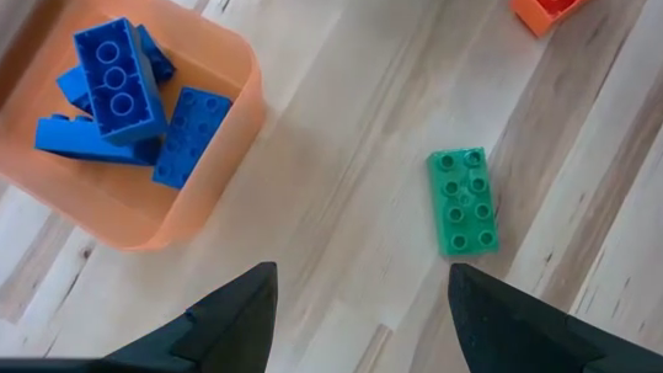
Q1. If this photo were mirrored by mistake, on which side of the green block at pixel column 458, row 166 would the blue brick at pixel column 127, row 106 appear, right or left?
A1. Right.

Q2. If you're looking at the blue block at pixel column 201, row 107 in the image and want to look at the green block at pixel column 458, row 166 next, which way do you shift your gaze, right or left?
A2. Right.

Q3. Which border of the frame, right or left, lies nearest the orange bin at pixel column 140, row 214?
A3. Left.

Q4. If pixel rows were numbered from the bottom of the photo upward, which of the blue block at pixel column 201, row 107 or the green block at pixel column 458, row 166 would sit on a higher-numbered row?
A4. The blue block.

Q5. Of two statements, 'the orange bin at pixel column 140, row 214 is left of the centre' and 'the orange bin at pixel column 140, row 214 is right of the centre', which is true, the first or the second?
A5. The first.

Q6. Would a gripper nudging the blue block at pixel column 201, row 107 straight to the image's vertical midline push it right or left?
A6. Right.

